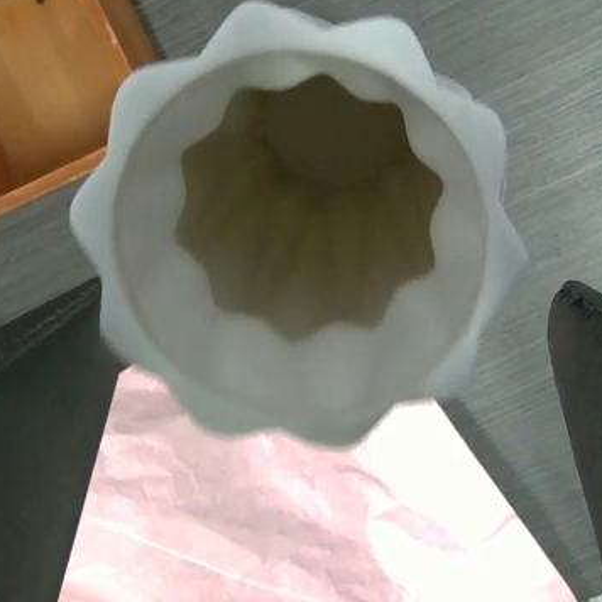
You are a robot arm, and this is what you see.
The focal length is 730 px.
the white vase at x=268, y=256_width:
6.9 centimeters
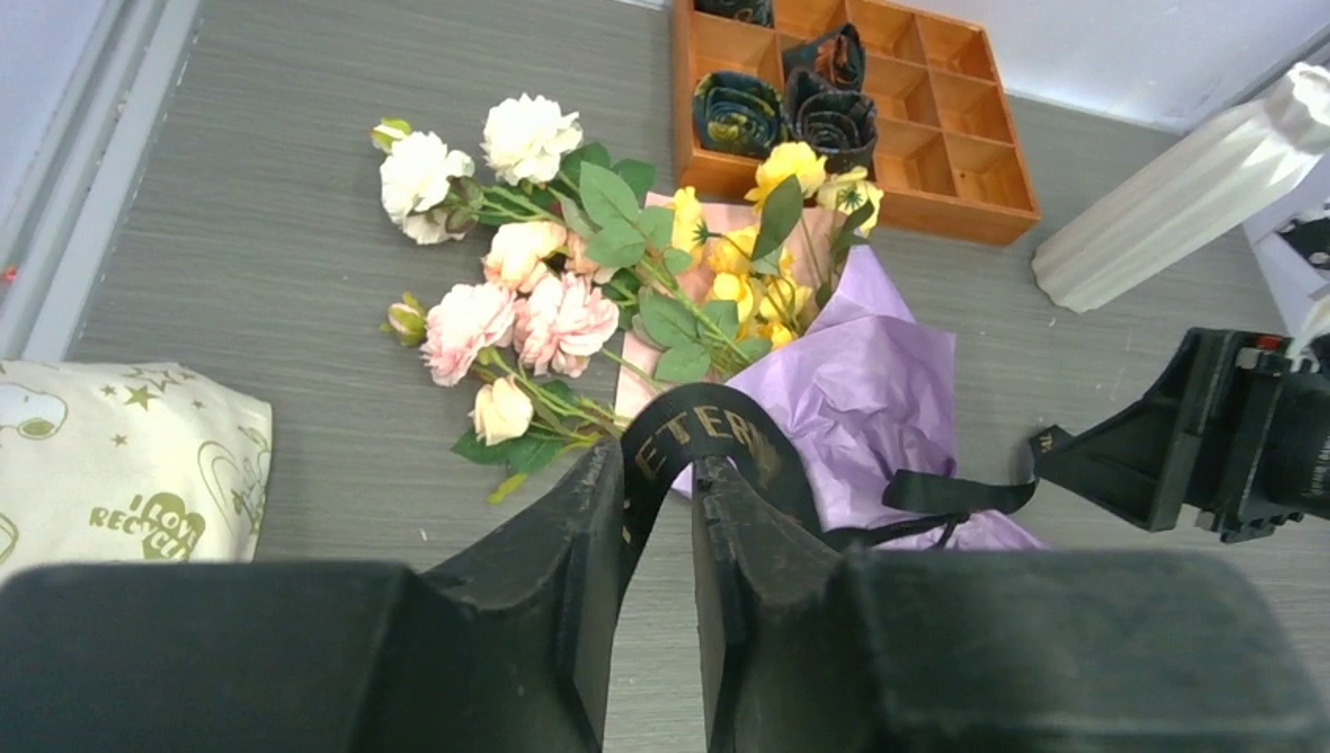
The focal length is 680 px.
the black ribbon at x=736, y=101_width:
7.9 centimeters
